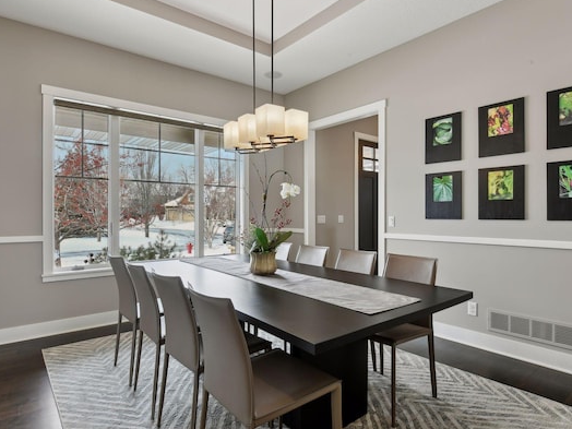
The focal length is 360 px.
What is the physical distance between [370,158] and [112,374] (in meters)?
5.05

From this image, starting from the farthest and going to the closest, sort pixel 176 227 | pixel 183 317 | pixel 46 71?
pixel 176 227 → pixel 46 71 → pixel 183 317

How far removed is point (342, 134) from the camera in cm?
572

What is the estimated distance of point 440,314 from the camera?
3.49 meters

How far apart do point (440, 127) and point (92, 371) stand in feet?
12.0

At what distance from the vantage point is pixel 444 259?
3446mm

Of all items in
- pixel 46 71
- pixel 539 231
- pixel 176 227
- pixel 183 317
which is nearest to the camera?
pixel 183 317

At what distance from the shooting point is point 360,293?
2062 millimetres

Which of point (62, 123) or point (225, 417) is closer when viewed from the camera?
point (225, 417)

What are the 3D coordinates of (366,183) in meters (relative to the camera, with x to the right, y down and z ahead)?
(1.38, -0.53, 6.19)

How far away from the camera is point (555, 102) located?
8.99 feet

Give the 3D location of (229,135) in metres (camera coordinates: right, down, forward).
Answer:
(-0.45, -0.64, 2.91)

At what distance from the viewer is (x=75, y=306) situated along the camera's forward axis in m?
3.64

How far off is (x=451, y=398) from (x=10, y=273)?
12.5 feet

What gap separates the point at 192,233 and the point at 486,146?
3.37 meters

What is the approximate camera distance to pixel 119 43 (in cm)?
375

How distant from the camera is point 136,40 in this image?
3.70 m

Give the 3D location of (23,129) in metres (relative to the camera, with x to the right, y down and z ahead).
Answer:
(-2.46, -0.80, 3.38)

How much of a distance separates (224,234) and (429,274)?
9.94ft

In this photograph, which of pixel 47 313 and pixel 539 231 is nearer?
pixel 539 231

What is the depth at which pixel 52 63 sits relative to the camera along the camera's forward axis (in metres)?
3.52

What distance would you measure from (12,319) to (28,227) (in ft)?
2.80

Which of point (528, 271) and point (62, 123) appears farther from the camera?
point (62, 123)
